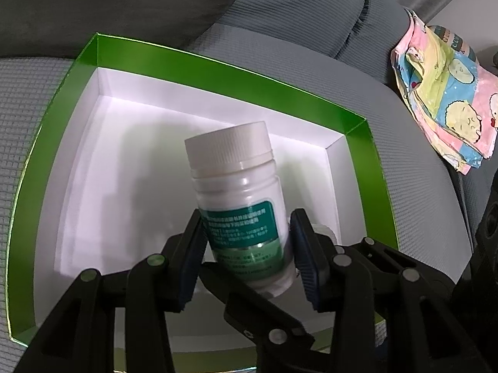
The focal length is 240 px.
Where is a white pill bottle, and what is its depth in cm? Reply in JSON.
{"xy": [239, 201], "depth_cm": 8.8}
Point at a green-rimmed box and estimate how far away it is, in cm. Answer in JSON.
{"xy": [222, 76], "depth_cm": 18.0}
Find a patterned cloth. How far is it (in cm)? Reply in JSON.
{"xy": [448, 97], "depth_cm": 58.7}
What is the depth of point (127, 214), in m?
0.151
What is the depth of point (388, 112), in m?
0.471
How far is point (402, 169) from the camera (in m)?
0.384
